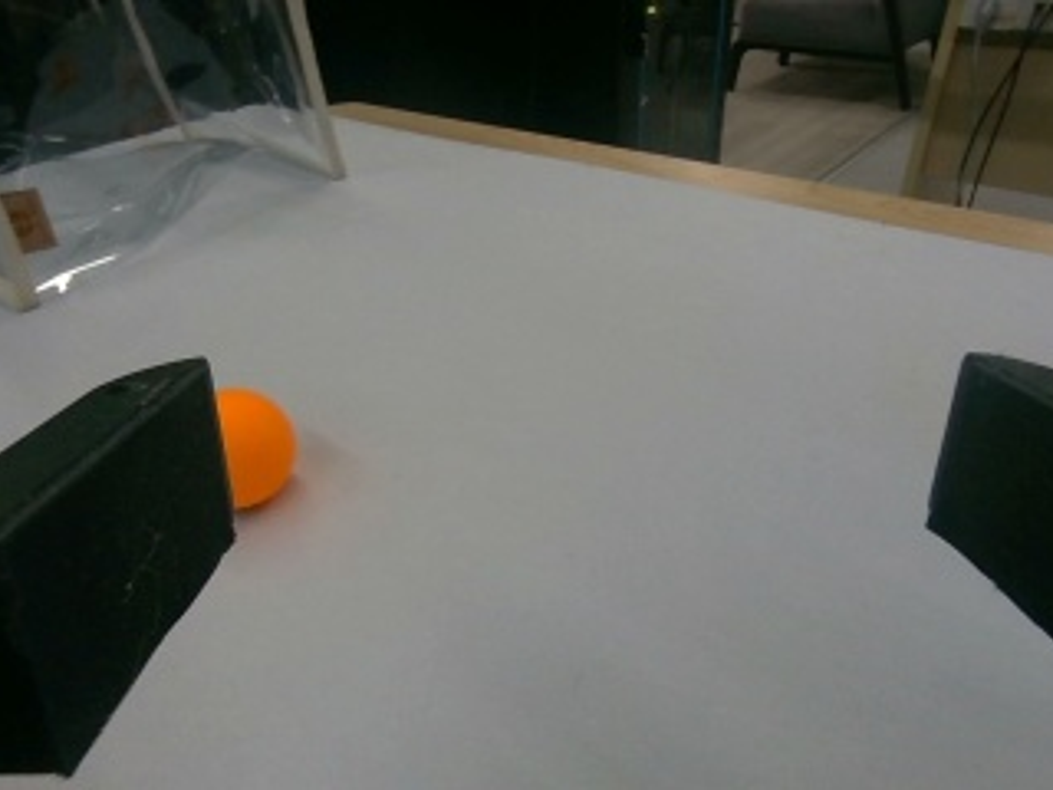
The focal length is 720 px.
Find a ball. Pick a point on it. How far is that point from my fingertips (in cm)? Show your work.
Where the fingertips would meet: at (584, 449), depth ~ 11.2 cm
Ball: at (255, 446), depth ~ 23.0 cm
Ahead = object depth - fingertip depth = 23.0 - 11.2 = 11.8 cm
Right of the fingertips ~ -9.7 cm
Down from the fingertips ~ 0.8 cm
Total distance = sqrt(ahead**2 + right**2 + down**2) = sqrt(11.8**2 + (-9.7)**2 + 0.8**2) = 15.3 cm
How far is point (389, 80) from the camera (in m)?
1.248
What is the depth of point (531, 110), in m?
1.577
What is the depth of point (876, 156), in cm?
259.1
